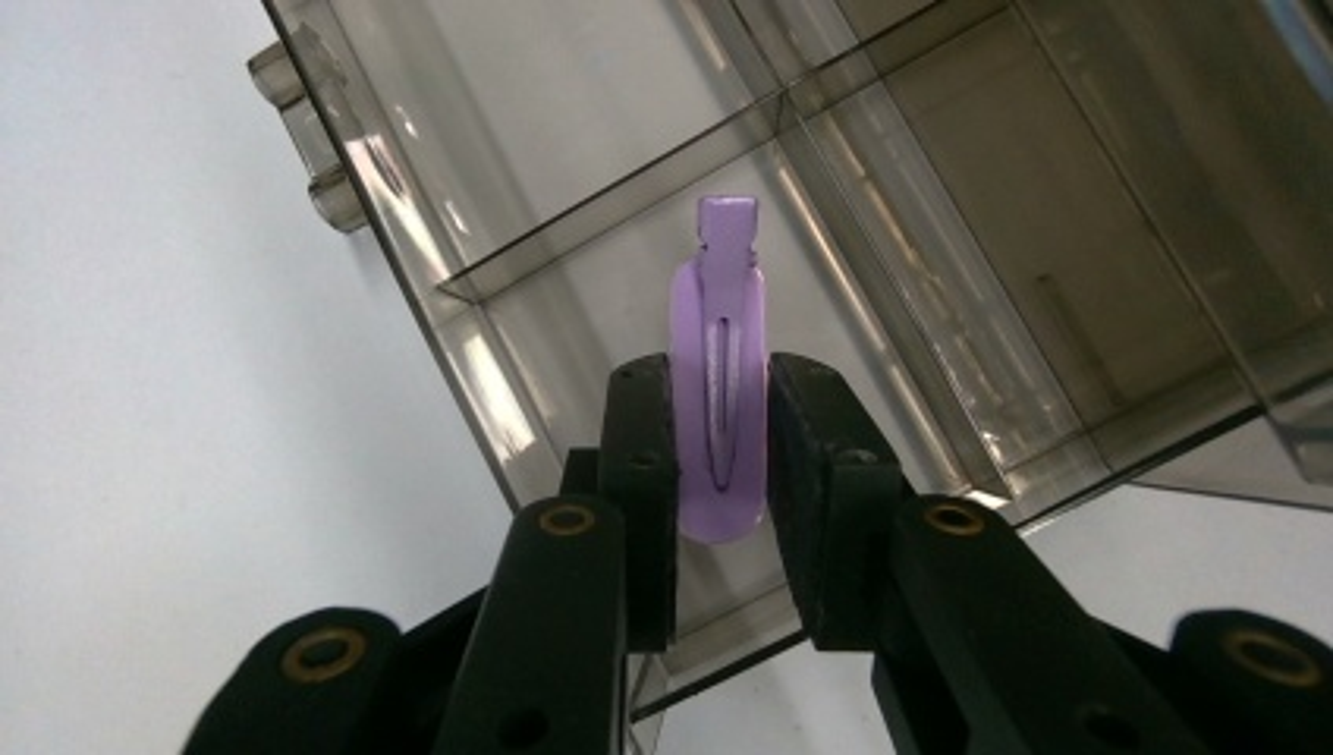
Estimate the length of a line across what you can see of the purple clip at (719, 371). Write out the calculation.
Physical size ~ 1.3 cm
Edges: (671, 371), (765, 371)
Size in pixels = 765 - 671 = 94 px
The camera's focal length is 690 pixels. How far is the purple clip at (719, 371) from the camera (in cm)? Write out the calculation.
Depth = focal length * physical size / size in pixels = 690 * 1.3 / 94 = 9.5 cm
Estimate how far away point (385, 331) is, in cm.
13.1
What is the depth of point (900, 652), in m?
0.07
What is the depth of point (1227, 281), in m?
0.12
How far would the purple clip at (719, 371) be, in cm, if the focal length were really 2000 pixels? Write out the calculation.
Depth = focal length * physical size / size in pixels = 2000 * 1.3 / 94 = 27.7 cm
